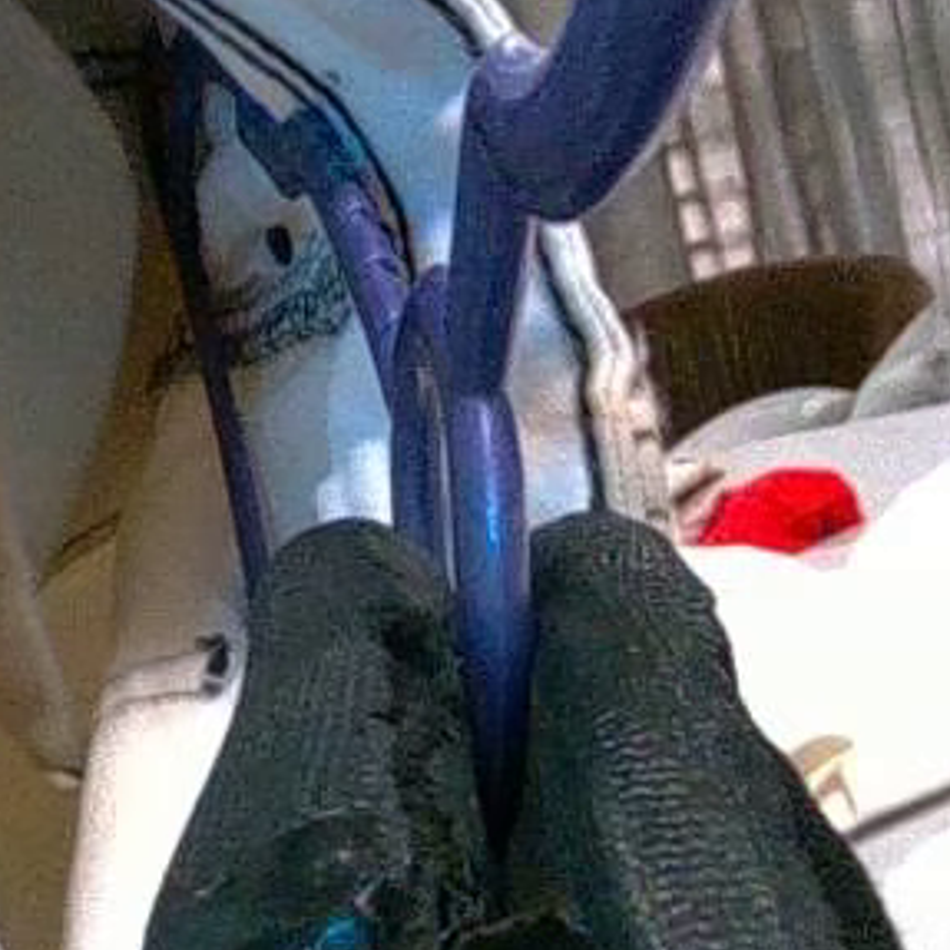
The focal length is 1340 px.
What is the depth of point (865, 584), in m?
0.413
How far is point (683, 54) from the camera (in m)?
0.060
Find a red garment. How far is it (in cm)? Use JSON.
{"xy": [796, 508], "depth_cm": 66.7}
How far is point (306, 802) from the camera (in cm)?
6.3
